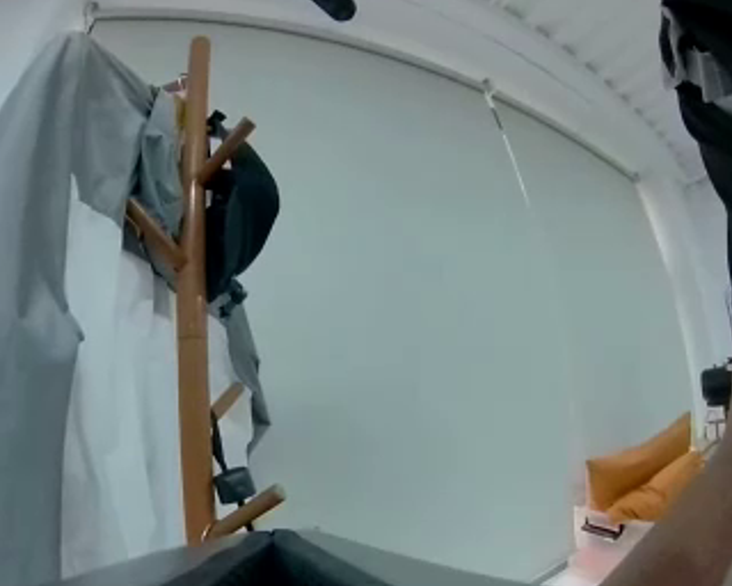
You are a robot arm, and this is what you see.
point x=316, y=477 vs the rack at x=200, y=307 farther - point x=316, y=477
